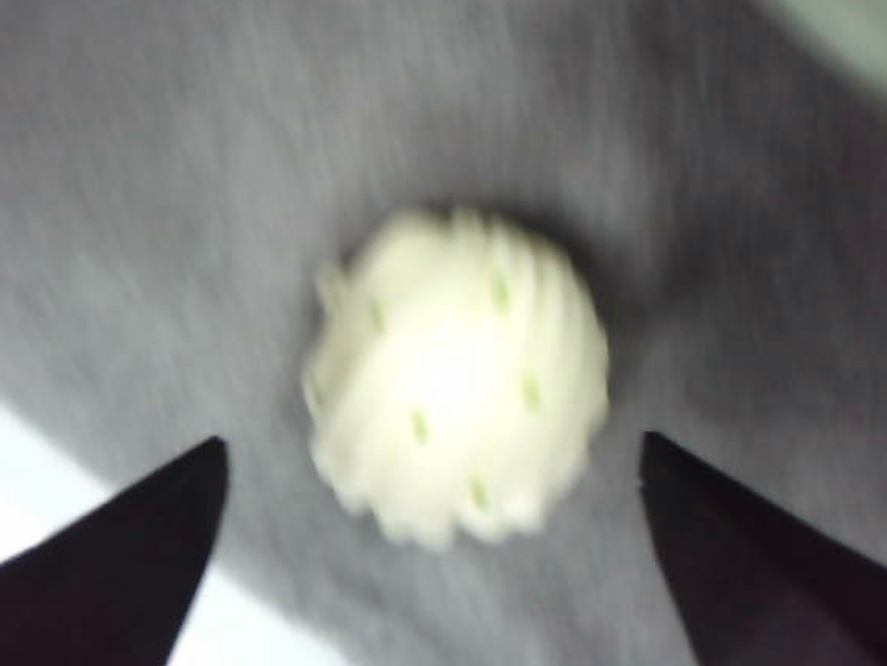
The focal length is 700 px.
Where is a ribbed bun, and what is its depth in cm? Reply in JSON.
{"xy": [458, 374], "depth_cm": 11.5}
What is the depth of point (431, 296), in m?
0.12
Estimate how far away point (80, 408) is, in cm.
14.9
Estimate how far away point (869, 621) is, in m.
0.07
